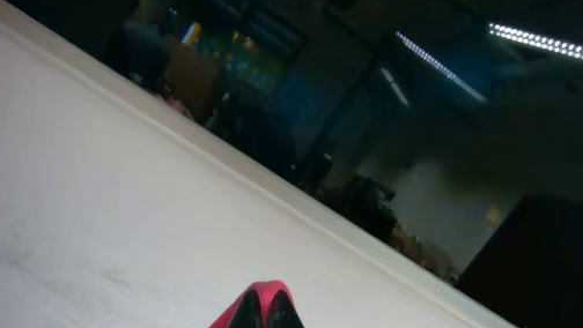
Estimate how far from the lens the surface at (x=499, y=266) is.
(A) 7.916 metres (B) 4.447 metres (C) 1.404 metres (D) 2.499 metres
C
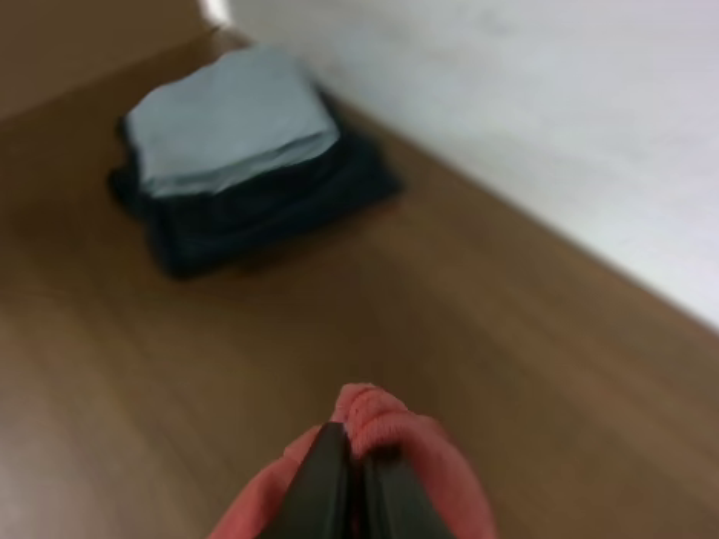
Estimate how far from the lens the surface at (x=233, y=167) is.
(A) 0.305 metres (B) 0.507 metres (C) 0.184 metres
B
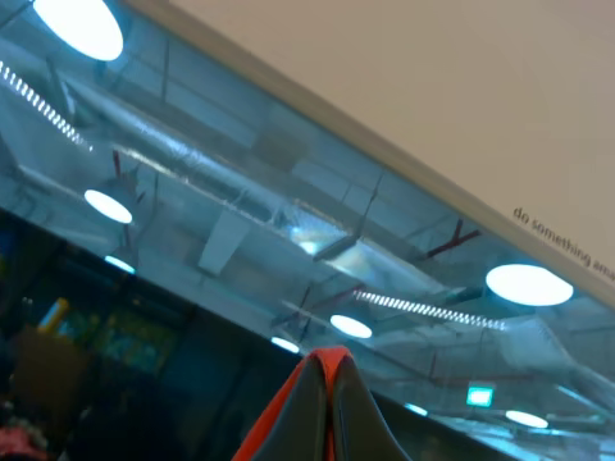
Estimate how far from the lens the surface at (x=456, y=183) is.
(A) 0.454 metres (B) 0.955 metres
B
